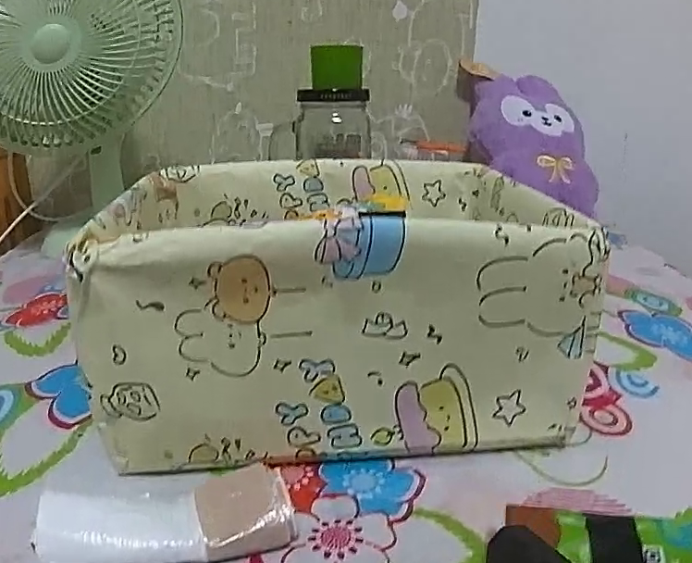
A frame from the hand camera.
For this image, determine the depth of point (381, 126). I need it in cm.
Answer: 69.9 cm.
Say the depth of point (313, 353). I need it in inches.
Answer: 7.8 in.
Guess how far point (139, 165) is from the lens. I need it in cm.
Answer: 67.9 cm.
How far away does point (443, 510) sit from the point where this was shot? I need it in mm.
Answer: 193 mm.
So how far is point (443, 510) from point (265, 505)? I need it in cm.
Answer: 6.6 cm.
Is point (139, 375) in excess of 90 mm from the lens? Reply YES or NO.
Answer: YES.
